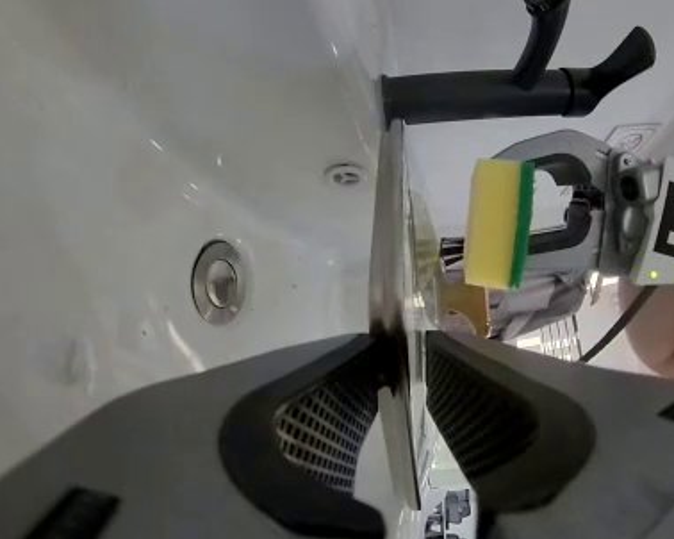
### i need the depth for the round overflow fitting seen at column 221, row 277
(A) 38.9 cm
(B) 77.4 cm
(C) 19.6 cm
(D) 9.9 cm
C

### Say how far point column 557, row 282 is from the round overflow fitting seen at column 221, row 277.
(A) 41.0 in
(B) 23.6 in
A

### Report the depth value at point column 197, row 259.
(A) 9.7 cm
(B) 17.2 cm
B

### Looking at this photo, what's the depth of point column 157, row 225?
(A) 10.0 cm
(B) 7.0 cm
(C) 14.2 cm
C

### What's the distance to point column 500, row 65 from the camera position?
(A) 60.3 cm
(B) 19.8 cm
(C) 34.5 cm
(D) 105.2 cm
B

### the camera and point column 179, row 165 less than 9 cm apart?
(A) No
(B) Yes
A

